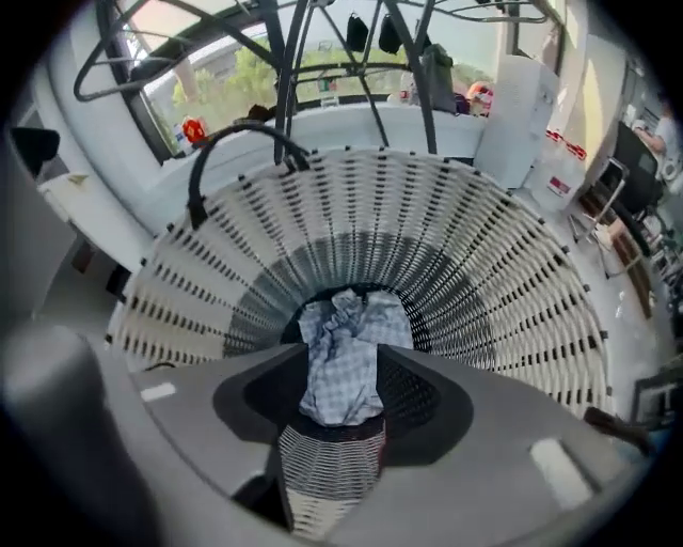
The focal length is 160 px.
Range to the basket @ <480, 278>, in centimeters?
18.6 cm or so.

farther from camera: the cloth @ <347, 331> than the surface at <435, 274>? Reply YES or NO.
YES.

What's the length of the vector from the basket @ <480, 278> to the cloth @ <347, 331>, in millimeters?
It's about 284 mm.

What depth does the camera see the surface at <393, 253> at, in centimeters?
Its depth is about 29.8 cm.

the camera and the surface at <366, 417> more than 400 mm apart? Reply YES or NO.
NO.

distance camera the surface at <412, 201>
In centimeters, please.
Approximately 21.2 cm.

